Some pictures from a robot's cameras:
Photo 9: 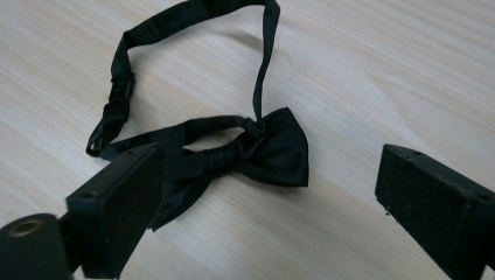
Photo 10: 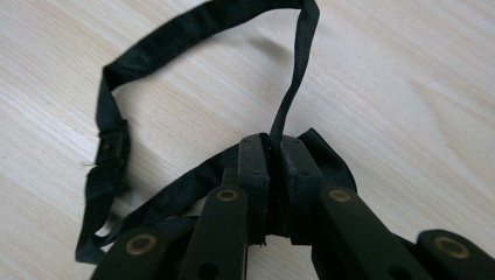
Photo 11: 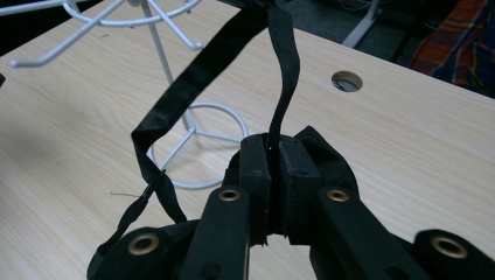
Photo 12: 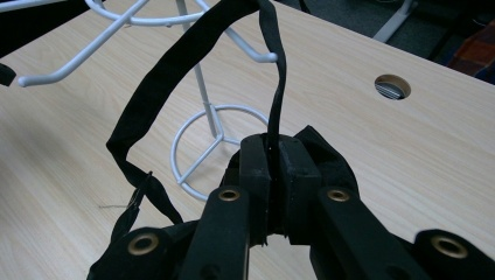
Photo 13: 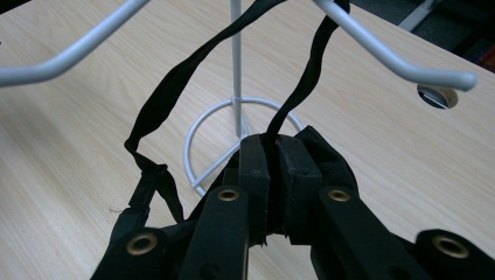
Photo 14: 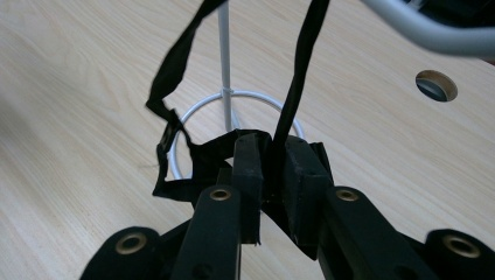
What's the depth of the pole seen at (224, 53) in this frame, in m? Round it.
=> 0.15
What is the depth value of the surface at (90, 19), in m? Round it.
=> 0.34
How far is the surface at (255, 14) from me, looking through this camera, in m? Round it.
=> 0.35
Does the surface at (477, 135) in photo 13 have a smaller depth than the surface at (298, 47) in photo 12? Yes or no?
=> yes
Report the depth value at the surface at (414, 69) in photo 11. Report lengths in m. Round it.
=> 0.99
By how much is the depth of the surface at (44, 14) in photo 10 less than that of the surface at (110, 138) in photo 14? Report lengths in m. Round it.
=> 0.13
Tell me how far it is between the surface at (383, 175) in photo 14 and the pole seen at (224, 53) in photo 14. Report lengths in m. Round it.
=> 0.20
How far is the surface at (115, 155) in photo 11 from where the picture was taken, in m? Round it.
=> 0.34
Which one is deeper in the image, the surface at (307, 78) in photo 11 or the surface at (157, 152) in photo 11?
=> surface at (307, 78) in photo 11
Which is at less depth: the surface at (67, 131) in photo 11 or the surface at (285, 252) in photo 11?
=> surface at (285, 252) in photo 11
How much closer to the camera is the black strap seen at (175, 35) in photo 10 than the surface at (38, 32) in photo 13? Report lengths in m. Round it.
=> 0.24
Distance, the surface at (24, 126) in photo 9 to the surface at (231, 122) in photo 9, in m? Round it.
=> 0.14
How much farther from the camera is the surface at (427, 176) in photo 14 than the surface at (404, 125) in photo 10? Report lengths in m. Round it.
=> 0.12
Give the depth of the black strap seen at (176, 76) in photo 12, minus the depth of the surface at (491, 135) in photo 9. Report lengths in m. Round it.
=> -0.05
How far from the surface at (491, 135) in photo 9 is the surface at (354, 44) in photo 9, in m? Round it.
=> 0.10
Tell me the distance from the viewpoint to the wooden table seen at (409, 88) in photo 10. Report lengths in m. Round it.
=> 0.13
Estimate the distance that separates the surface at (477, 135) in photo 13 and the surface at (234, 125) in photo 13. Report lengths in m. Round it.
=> 0.28
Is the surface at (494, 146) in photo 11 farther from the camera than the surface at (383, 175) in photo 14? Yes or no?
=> yes
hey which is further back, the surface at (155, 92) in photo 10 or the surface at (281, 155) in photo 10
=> surface at (155, 92) in photo 10
